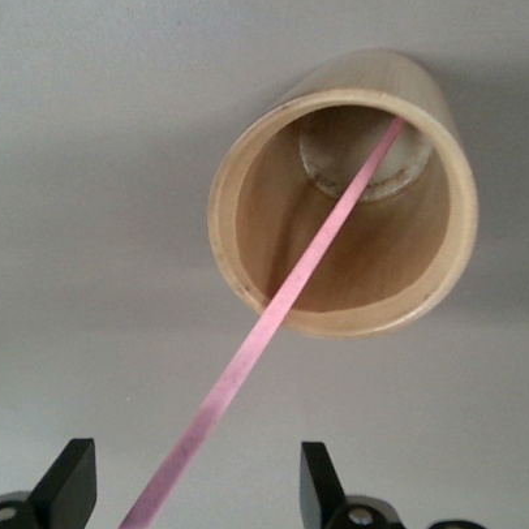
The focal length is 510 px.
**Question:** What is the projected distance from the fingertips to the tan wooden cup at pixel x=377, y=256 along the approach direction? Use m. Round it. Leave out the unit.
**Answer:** 0.05

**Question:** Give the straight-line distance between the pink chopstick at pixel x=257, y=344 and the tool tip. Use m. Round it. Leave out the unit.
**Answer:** 0.05

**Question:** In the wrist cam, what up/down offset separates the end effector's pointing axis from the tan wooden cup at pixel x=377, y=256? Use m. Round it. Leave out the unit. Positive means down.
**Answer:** -0.06

